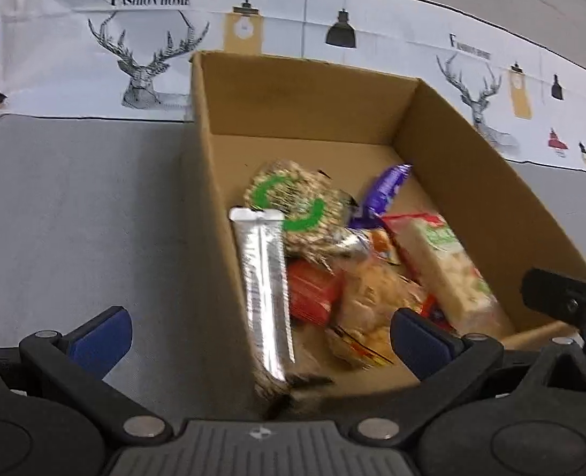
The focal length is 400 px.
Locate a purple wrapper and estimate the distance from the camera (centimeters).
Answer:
(387, 192), 40.3 centimeters

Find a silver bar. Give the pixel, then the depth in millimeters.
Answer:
(264, 286), 270 millimeters

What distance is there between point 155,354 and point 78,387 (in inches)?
8.87

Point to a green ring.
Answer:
(290, 200)

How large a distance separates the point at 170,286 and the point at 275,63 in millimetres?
253

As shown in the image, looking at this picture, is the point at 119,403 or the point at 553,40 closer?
the point at 119,403

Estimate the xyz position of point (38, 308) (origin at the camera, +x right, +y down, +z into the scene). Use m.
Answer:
(-0.200, 0.060, 0.266)

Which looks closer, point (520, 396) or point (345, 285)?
point (520, 396)

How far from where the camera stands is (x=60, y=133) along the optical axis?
1.360 ft

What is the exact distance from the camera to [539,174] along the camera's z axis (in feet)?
2.210

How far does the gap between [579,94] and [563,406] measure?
46.20 inches

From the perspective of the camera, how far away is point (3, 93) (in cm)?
45.3

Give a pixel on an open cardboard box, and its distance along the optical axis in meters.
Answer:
(306,93), 0.434 meters

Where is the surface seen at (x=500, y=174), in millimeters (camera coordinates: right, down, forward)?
(211, -61, 359)

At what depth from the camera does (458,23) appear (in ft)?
2.226

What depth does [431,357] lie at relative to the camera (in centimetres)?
10.6

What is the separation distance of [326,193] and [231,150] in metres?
0.152

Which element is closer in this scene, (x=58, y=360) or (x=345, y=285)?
(x=58, y=360)

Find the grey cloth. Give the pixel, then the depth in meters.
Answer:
(34,206), 0.332 meters

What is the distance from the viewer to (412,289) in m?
0.323

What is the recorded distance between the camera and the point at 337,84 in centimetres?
43.3

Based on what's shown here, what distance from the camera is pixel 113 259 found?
12.71 inches

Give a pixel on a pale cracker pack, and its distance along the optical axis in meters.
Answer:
(451,270), 0.322 meters
